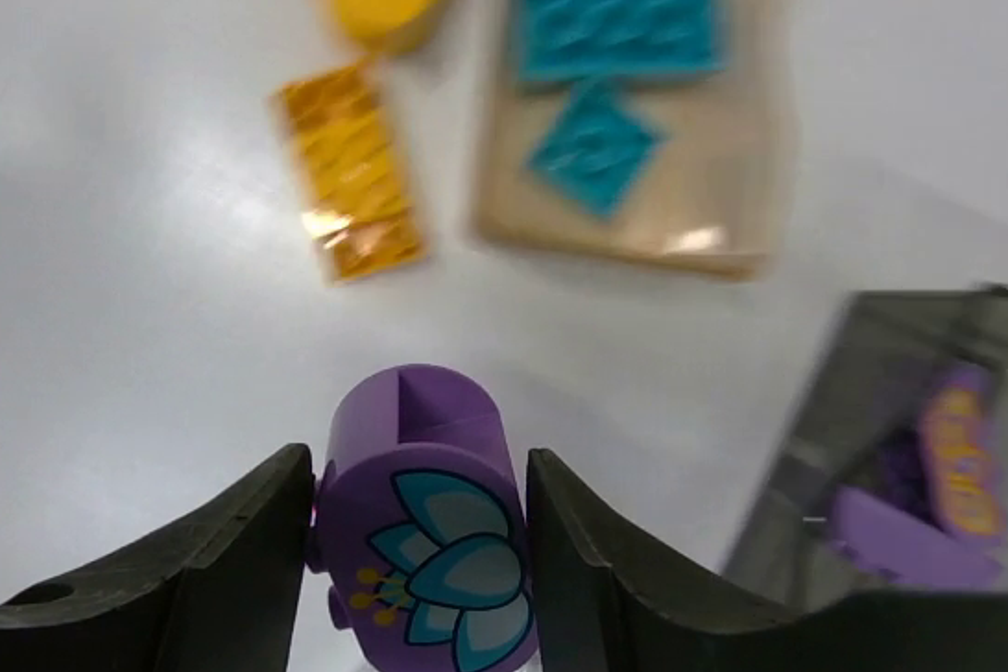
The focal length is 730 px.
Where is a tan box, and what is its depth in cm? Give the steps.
Position in the image: (634, 213)
Opposite edges: (493, 67), (789, 111)
Span in the image = sqrt((789 - 493)**2 + (111 - 67)**2) = 299 px
Actual span ~ 10.2 cm
Depth = focal length * actual span / span in the image = 730 * 10.2 / 299 = 24.9 cm
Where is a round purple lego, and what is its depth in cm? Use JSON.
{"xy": [427, 562], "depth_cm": 13.2}
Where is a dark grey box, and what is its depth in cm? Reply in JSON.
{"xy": [874, 377], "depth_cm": 25.8}
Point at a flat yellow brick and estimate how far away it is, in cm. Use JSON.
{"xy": [353, 174], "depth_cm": 22.5}
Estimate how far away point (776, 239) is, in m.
0.251
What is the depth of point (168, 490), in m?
0.254
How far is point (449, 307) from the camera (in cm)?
25.0
